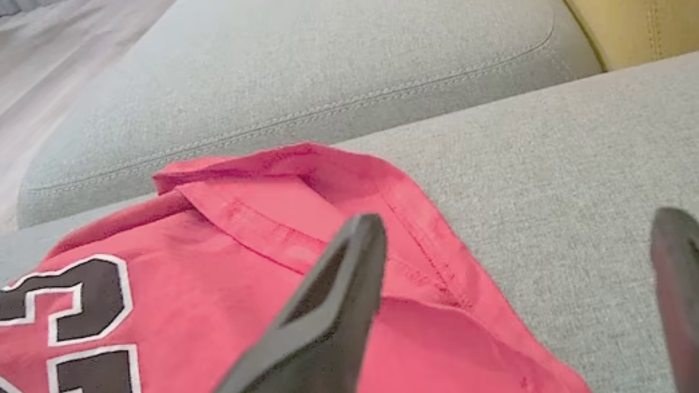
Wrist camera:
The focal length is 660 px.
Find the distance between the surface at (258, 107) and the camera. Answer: Approximately 60.8 cm.
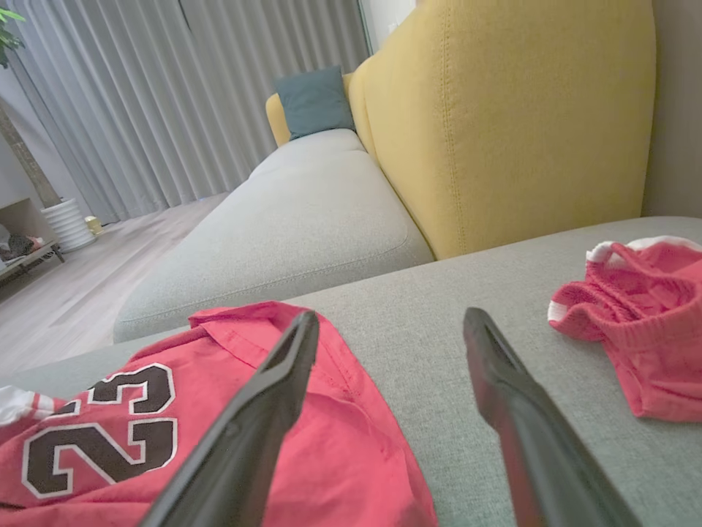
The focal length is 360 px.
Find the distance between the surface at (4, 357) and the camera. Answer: Approximately 149.9 cm.
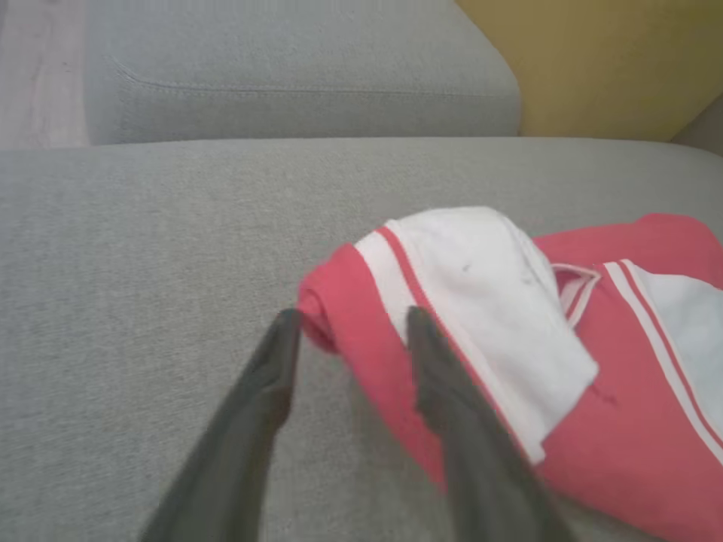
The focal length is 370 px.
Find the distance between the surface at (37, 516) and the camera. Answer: Approximately 11.9 cm.
